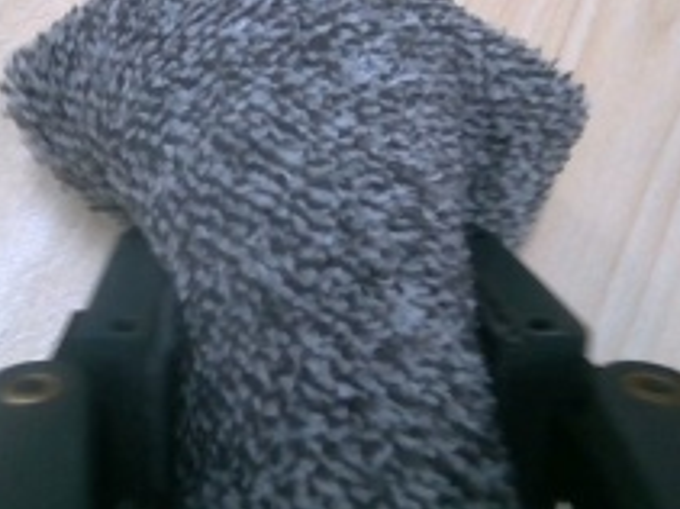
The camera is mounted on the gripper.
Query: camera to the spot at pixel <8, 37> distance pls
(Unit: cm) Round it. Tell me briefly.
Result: It's about 12 cm away.
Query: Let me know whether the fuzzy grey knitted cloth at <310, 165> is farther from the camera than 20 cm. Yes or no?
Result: No
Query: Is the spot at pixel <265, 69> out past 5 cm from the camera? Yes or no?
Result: Yes
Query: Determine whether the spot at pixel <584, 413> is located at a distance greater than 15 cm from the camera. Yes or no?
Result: No
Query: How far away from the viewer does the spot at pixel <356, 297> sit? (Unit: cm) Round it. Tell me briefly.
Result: That's 6 cm.
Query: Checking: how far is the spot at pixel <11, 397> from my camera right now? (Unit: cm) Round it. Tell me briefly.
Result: Around 6 cm.
